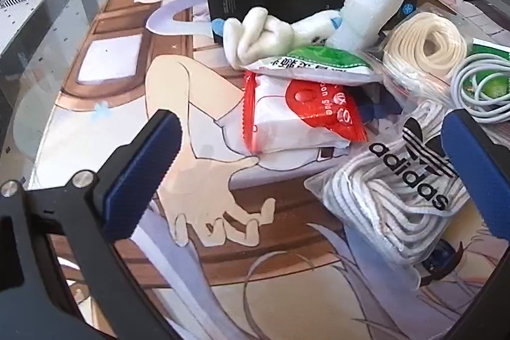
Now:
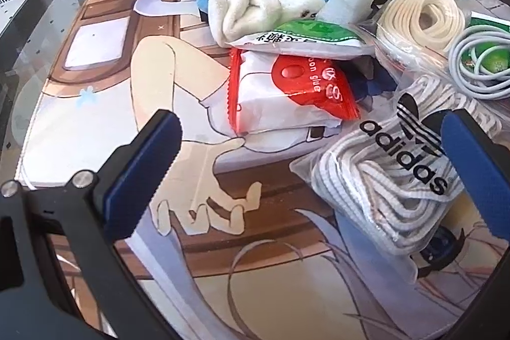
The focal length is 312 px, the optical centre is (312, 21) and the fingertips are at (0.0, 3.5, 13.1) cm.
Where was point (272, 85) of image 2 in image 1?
[286, 108]
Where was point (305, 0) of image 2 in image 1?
[316, 26]
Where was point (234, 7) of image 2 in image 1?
[248, 32]
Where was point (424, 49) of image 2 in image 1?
[428, 76]
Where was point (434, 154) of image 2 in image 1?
[436, 174]
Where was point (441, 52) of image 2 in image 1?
[444, 79]
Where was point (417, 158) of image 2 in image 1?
[421, 177]
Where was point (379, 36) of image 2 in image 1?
[385, 62]
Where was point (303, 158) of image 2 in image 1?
[317, 176]
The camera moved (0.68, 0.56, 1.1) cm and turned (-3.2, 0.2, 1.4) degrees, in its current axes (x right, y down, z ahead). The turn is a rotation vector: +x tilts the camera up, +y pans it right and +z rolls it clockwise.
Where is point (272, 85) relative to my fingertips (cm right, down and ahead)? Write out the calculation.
Same point in image 1: (286, 108)
Lens distortion: small
Corrected for the turn = (286, 108) rotated by (3.2, -0.2, -1.4) degrees = (287, 90)
Shift in x = 287 − 272 = 15 px
Pixels from centre = 287 − 312 = -25 px
Depth = (focal length × move right − pixels from centre × move ahead) / shift = (312 × 0.68 − (-25) × 1.1) / 15 = (212.16 − (-27.5)) / 15 = 239.66 / 15 = 16.0 cm
Right of the camera = (x − centre x) × depth / focal length = (272 − 312) × 16.0 / 312 = -2.1 cm
Down from the camera = (y − centre y) × depth / focal length = (85 − 21) × 16.0 / 312 = 3.3 cm
Offset = (right, down, depth) − fingertips = (-2.1, 3.3, 16.0) − (0.0, 3.5, 13.1) = (-2.1, -0.2, 2.9) cm
Between the fingers? no
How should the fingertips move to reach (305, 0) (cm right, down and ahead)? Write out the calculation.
Same point in image 1: (316, 26)
Lens distortion: small
Corrected for the turn = (316, 26) rotated by (3.2, -0.2, -1.4) degrees = (315, 8)
Shift in x = 315 − 305 = 10 px
Pixels from centre = 315 − 312 = 3 px
Depth = (focal length × move right − pixels from centre × move ahead) / shift = (312 × 0.68 − 3 × 1.1) / 10 = (212.16 − 3.3) / 10 = 208.86 / 10 = 20.9 cm
Right of the camera = (x − centre x) × depth / focal length = (305 − 312) × 20.9 / 312 = -0.5 cm
Down from the camera = (y − centre y) × depth / focal length = (0 − 21) × 20.9 / 312 = -1.4 cm
Offset = (right, down, depth) − fingertips = (-0.5, -1.4, 20.9) − (0.0, 3.5, 13.1) = (-0.5, -4.9, 7.8) cm
Between the fingers? no
